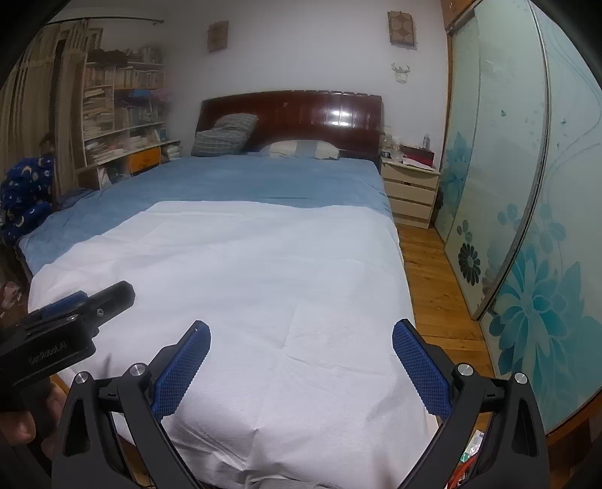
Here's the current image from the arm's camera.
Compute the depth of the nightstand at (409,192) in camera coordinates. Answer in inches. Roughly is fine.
68in
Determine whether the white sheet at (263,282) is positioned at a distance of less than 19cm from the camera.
no
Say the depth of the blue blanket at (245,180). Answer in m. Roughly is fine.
1.05m
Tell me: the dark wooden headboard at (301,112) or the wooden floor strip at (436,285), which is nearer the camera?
the wooden floor strip
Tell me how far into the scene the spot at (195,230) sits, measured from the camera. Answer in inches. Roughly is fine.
23in
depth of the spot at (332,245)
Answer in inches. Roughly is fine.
20in
